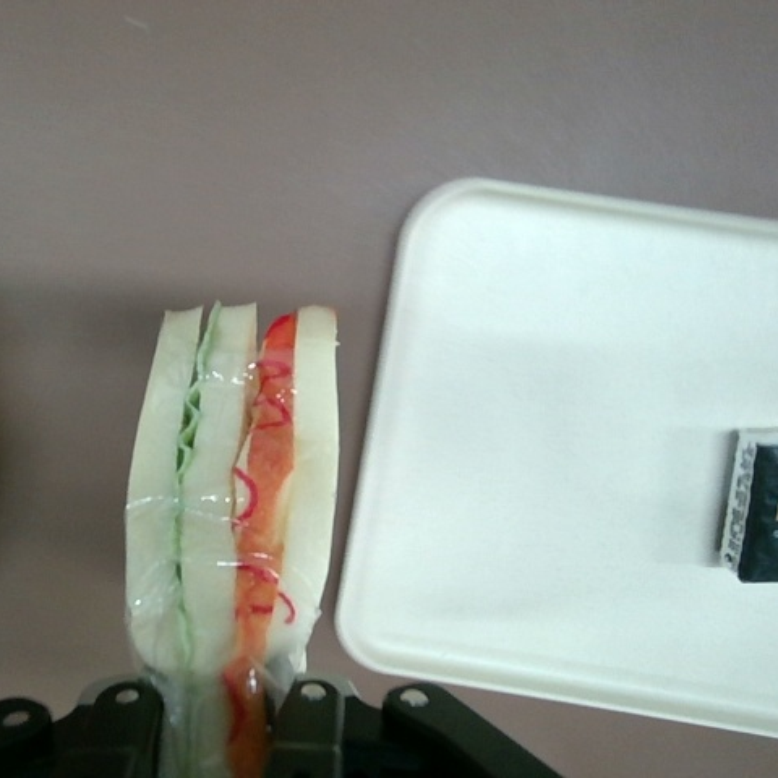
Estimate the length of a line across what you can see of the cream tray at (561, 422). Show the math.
Real size ≈ 27.5 cm
Edges: (573, 704), (650, 205)
Size in pixels = √((650 - 573)² + (704 - 205)²) = 505 px
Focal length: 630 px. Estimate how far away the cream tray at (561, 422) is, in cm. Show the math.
Depth = focal length · real size / size in pixels = 630 · 27.5 / 505 = 34.3 cm
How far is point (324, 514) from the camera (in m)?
0.13
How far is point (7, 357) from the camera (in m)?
0.34
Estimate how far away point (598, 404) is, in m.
0.32
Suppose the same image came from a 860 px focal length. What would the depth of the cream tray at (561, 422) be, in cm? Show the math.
Depth = focal length · real size / size in pixels = 860 · 27.5 / 505 = 46.8 cm
